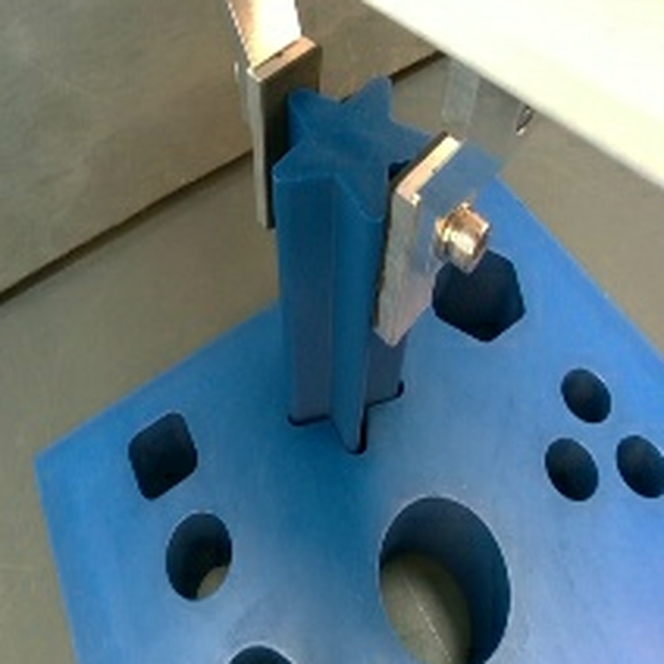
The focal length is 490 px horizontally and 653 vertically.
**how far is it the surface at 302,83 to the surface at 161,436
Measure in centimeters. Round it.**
11cm

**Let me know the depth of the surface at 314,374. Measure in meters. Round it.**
0.17m

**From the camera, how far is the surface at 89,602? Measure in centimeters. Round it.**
15cm

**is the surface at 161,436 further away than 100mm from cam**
yes

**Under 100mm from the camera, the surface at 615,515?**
no

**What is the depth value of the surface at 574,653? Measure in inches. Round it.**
6in

